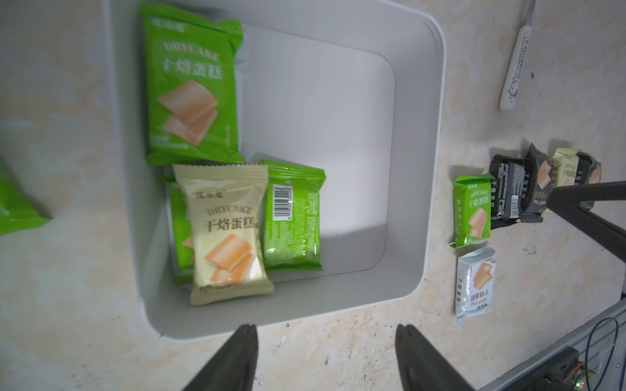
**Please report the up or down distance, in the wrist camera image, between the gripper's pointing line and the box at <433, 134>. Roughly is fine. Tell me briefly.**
Looks like 0.06 m up.

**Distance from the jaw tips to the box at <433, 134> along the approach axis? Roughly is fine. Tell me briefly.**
0.10 m ahead.

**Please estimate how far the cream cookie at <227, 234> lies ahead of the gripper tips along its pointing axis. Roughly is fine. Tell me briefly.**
Roughly 0.05 m ahead of the tips.

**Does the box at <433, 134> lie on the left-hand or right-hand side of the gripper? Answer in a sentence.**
It's right for the box at <433, 134>.

